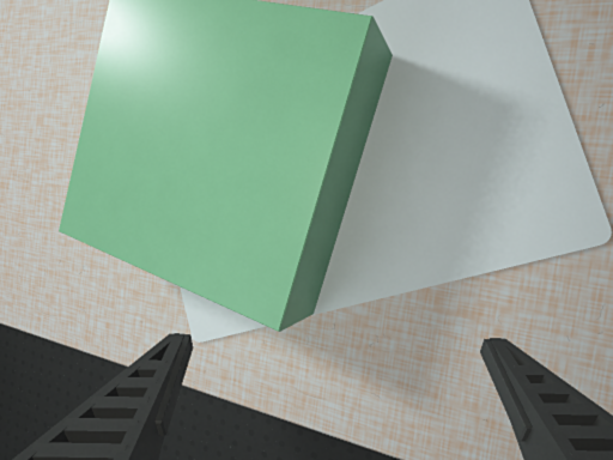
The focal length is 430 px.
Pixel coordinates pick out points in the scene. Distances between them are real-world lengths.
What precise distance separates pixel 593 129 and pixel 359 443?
10.60 inches

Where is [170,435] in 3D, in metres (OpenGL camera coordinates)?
(-0.412, -0.623, -1.292)

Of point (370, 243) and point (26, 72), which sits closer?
point (370, 243)

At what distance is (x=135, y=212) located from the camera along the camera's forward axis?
0.319m

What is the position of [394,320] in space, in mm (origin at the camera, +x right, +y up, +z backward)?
(64, -66, -312)

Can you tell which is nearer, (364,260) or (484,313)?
(484,313)

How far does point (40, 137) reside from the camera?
45.1 cm

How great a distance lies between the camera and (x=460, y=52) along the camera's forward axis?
0.292 m

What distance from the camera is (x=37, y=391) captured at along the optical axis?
151.1 centimetres

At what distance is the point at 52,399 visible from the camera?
1484 mm

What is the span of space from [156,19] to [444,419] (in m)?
0.353

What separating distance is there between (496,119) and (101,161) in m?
0.291

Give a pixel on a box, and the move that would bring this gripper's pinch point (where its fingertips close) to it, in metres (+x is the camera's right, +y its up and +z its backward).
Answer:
(226, 146), offset (-0.064, 0.093, -0.149)

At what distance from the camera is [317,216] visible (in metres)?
0.272

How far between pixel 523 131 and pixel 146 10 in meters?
0.279

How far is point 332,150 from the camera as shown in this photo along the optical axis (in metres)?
0.261

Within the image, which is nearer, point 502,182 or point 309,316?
point 502,182

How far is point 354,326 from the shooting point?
1.059 feet
